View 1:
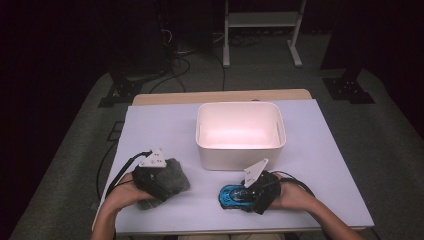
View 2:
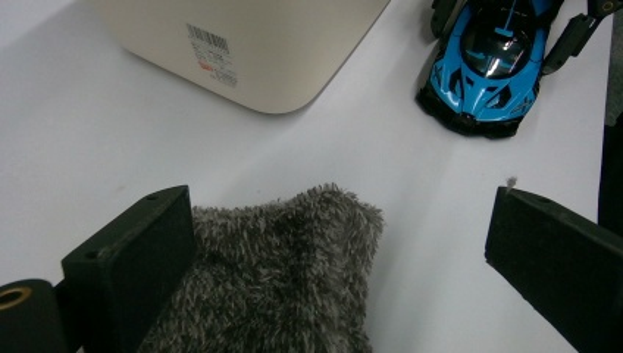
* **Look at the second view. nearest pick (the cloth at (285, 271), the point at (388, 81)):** The cloth at (285, 271)
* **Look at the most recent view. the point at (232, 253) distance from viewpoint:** 13.4 cm
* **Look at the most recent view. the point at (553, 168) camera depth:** 19.9 cm
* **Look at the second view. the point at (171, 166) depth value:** 19.6 cm
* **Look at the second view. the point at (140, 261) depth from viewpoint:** 6.8 cm
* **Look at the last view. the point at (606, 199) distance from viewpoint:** 20.6 cm
